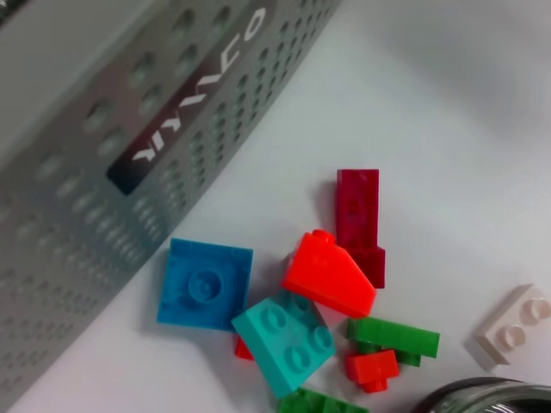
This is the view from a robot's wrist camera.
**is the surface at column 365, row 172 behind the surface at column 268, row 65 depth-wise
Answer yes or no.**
yes

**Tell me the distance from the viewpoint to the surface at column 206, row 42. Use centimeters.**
10.0 centimetres

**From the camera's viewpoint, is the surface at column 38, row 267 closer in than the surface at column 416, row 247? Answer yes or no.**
yes

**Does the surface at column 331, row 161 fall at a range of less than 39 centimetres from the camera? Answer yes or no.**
yes

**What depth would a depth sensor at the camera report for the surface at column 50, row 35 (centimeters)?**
5.6 centimetres

